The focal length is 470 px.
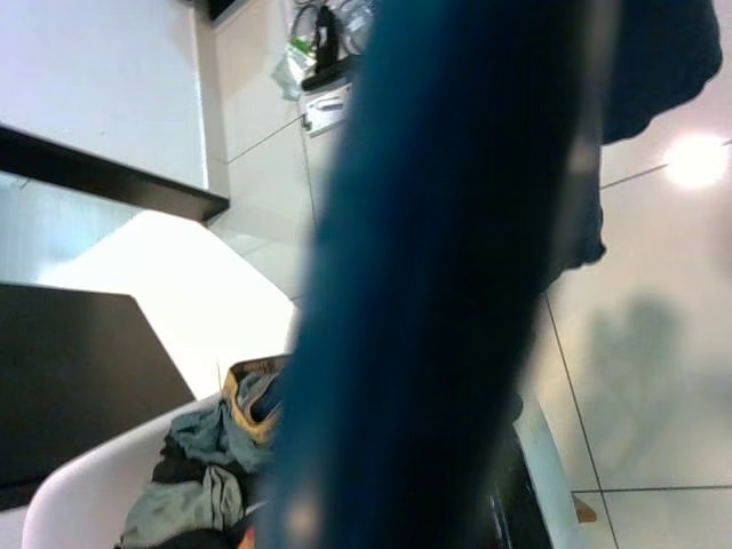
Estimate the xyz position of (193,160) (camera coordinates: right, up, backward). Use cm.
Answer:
(-47.0, 29.7, -121.9)

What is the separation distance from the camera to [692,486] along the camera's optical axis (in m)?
0.725

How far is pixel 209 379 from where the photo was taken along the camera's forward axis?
1265 mm

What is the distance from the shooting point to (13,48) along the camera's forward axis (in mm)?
945

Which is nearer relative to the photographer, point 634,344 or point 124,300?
point 634,344

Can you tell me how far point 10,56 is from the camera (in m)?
0.937

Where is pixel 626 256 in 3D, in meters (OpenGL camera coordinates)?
(0.447, 0.027, -0.803)

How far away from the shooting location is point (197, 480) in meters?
0.474

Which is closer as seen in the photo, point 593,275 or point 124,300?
point 593,275

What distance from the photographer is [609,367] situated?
79.9 centimetres

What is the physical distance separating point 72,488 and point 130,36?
3.658 ft

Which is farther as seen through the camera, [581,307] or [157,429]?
[581,307]

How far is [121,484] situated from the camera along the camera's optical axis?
0.556m

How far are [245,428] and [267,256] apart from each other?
797 mm

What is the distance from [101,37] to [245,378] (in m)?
1.043

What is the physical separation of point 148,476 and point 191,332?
0.788 metres

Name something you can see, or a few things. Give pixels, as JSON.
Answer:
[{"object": "blurred blue hanger bar", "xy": [435, 275]}]

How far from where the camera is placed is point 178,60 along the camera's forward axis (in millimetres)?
1283
